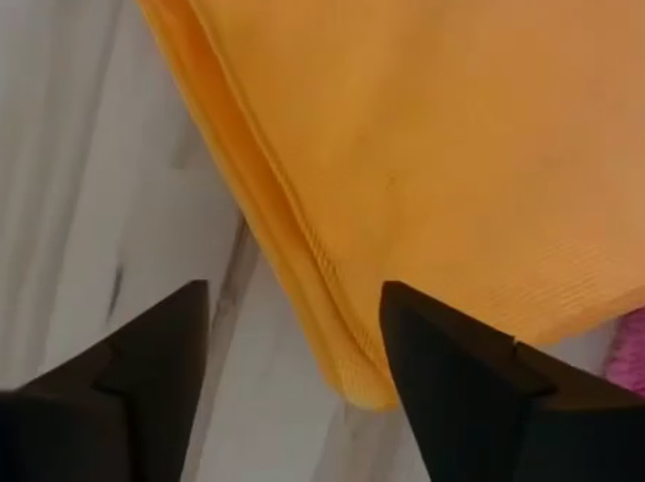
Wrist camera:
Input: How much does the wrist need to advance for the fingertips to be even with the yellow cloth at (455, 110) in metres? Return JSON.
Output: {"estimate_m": 0.06}
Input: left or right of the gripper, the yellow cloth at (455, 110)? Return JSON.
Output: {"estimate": "right"}
